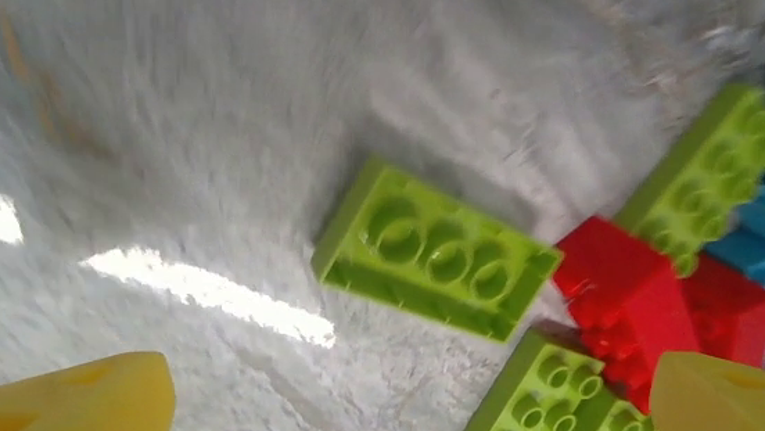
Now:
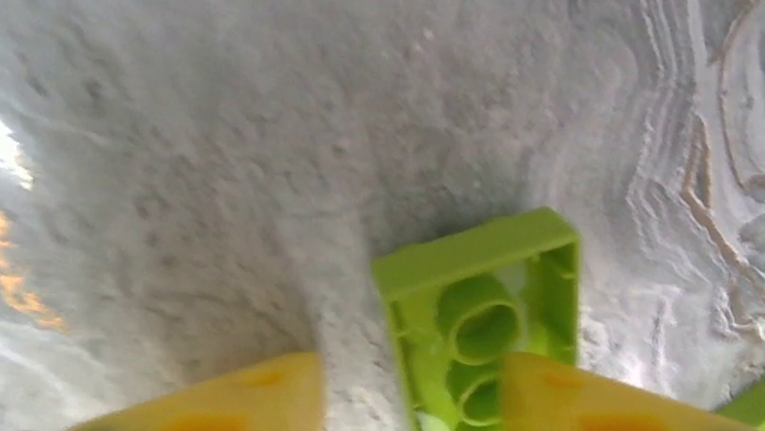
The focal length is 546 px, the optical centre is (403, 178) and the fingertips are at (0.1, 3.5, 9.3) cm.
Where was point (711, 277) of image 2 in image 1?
[598, 42]
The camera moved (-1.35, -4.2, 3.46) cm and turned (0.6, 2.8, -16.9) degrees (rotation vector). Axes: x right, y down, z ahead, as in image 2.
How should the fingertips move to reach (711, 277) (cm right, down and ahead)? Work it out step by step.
Match in image 1: (598, 42)
Lens distortion: small
Without the rotation = (598, 42) rotated by (-0.6, -2.8, 16.9) degrees = (598, 108)
Parallax in y = 108 − 277 = -169 px
Pixels from centre = 108 − 178 = -70 px
Depth = (focal length × move down − pixels from centre × move ahead) ÷ parallax = (546 × (-4.2) − (-70) × 3.46) ÷ (-169) = (-2293.2 − (-242.2)) ÷ (-169) = -2051 ÷ (-169) = 12.1 cm
Right of the camera = (x − centre x) × depth ÷ focal length = (711 − 403) × 12.1 ÷ 546 = 6.8 cm
Down from the camera = (y − centre y) × depth ÷ focal length = (277 − 178) × 12.1 ÷ 546 = 2.2 cm
From the fingertips = (right, down, depth) − fingertips = (6.8, 2.2, 12.1) − (0.1, 3.5, 9.3) = (6.7, -1.3, 2.8) cm
Would the fingertips close on that exact spot? no
